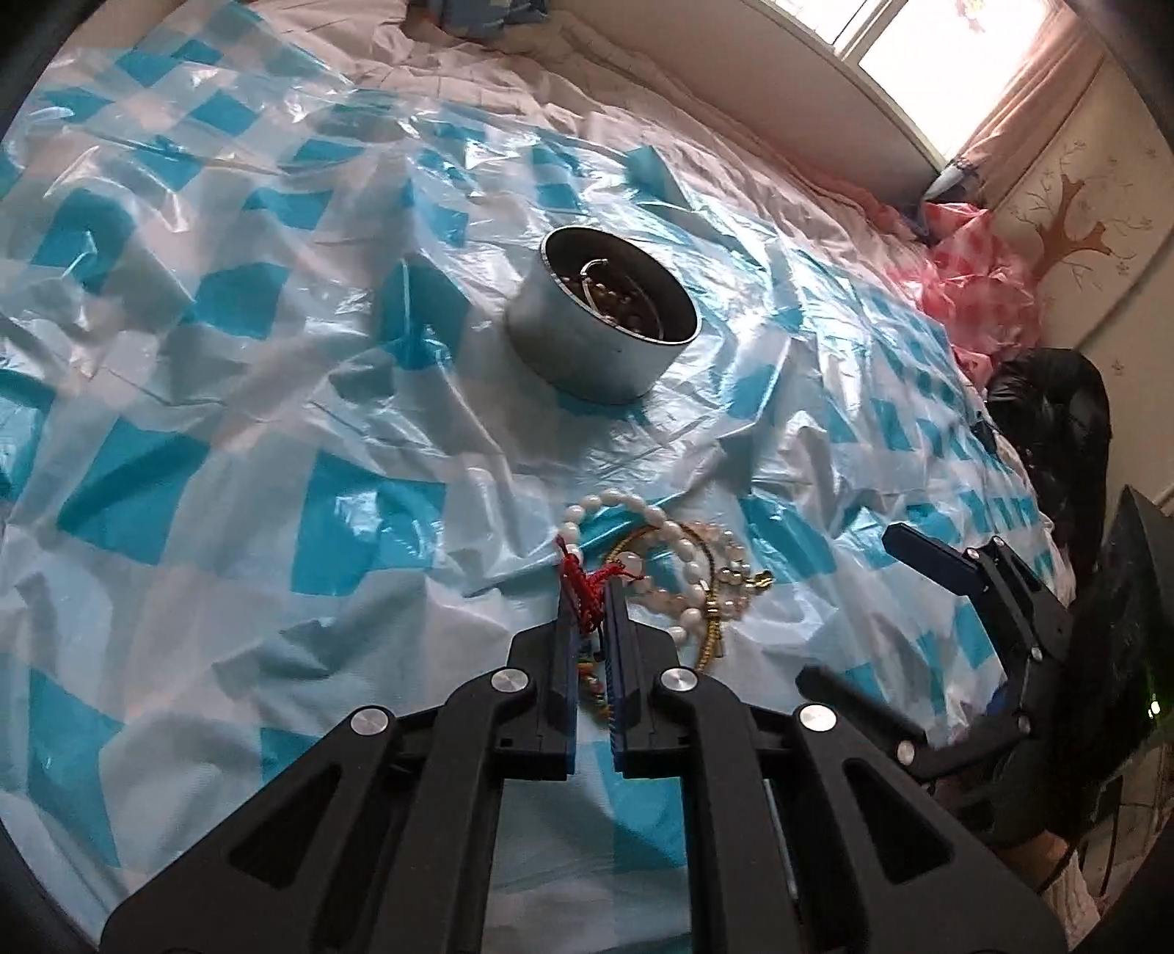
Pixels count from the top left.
Prompt: How wide does the hand have to open to take the round metal tin seen at column 588, row 344?
Response: 0.086 meters

Prompt: The blue-and-white checked plastic sheet seen at column 220, row 454 vs the round metal tin seen at column 588, row 344, which is nearer the lens?
Response: the blue-and-white checked plastic sheet

